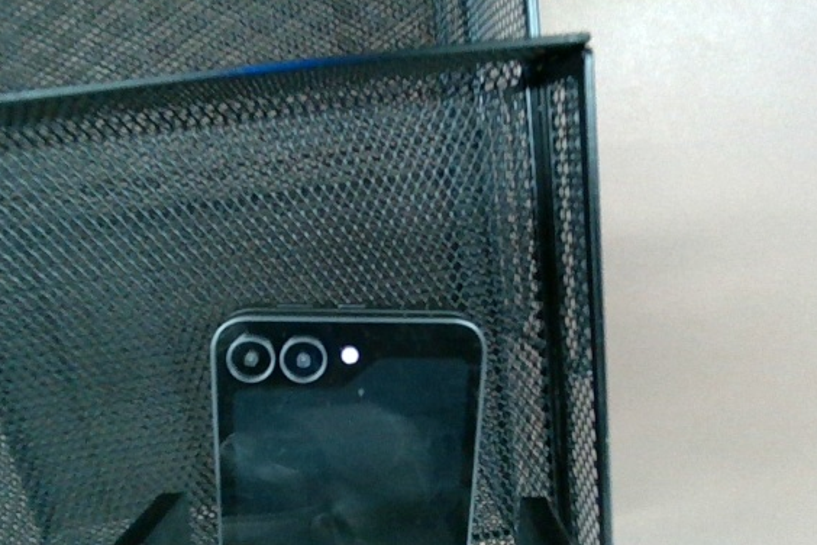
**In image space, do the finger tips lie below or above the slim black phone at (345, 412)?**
Below.

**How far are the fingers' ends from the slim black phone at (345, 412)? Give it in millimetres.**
~34 mm.

